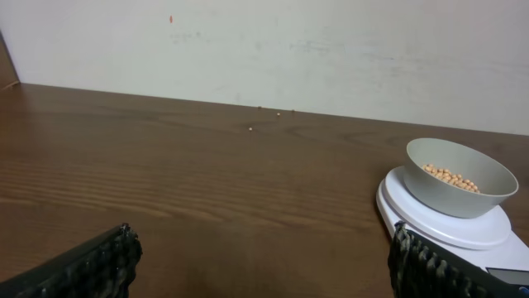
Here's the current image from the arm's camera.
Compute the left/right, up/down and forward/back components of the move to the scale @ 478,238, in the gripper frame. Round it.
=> right 9 inches, then down 5 inches, then forward 6 inches
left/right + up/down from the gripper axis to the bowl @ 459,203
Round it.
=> right 8 inches, then down 4 inches
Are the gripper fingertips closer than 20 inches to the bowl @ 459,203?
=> yes
